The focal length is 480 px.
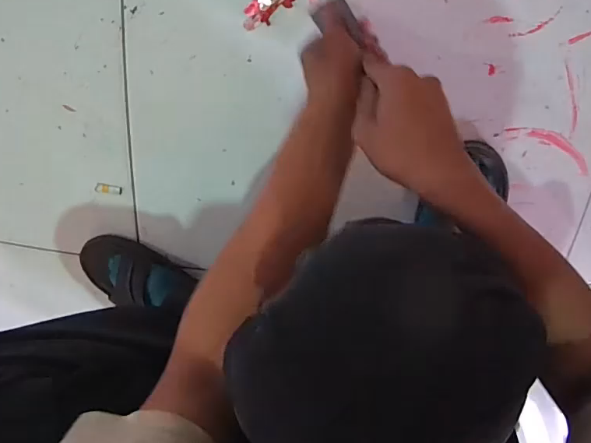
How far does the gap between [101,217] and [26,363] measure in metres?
0.282

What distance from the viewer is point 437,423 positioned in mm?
264

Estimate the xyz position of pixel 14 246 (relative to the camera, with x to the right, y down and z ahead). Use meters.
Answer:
(-0.420, 0.048, 0.634)

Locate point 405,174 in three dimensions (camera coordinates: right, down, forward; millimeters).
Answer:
(78, -32, 332)

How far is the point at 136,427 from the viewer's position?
272 millimetres

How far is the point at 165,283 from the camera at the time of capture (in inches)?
23.50

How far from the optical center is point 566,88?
491 mm

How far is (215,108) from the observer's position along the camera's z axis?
0.514 meters

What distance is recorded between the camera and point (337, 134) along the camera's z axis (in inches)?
15.03

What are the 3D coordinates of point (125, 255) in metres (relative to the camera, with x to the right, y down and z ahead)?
(-0.217, 0.047, 0.592)

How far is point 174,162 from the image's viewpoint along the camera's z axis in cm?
55.1

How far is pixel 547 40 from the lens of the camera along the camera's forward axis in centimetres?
46.3

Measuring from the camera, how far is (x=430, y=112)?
0.333 meters
